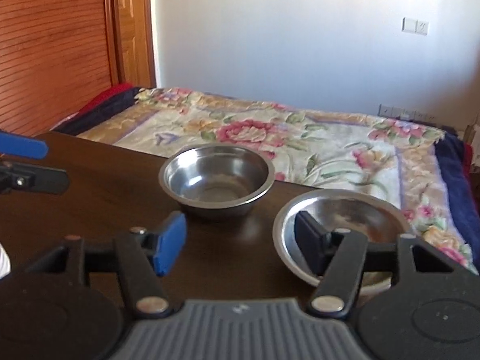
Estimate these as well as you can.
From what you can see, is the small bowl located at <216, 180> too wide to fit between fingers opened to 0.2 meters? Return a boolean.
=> false
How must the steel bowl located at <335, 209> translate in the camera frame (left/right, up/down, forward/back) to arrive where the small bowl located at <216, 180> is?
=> 0.122 meters to the left / 0.020 meters up / 0.084 meters forward
